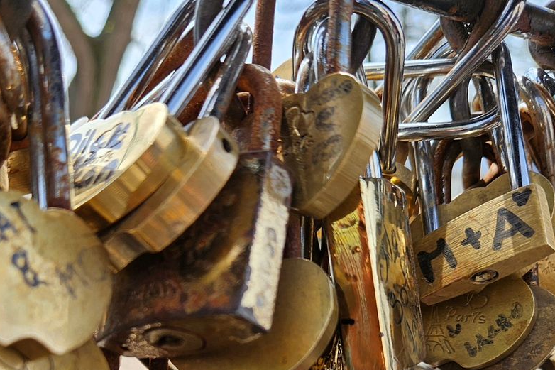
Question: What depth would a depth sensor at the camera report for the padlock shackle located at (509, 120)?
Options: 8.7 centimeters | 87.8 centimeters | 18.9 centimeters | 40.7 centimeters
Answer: 40.7 centimeters

